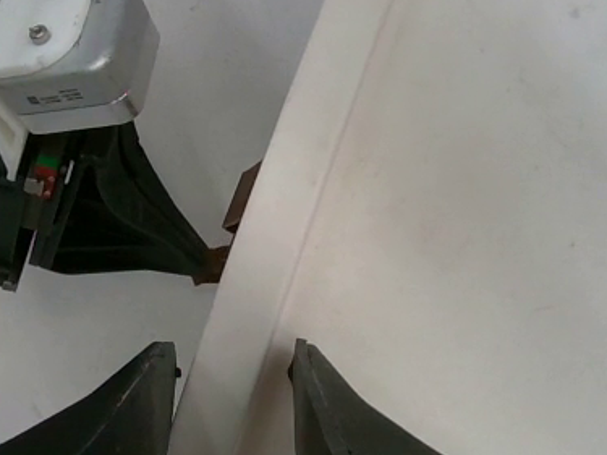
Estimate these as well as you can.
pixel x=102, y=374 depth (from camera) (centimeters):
37
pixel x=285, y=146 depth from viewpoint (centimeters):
15
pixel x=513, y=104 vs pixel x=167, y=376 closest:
pixel x=167, y=376
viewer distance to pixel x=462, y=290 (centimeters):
16
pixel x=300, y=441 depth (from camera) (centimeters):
12
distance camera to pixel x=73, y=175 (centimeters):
24
